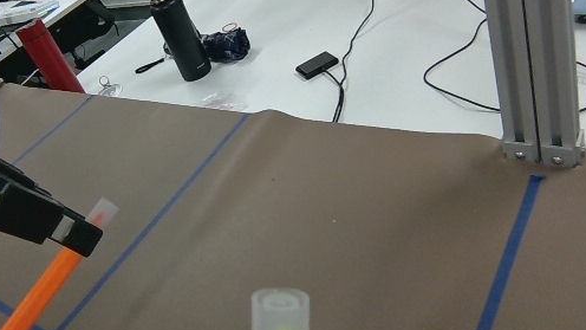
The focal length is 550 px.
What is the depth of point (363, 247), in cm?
53.9
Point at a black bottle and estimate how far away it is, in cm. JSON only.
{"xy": [180, 33], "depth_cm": 115.1}
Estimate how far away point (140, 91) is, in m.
1.27
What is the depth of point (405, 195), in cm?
57.4
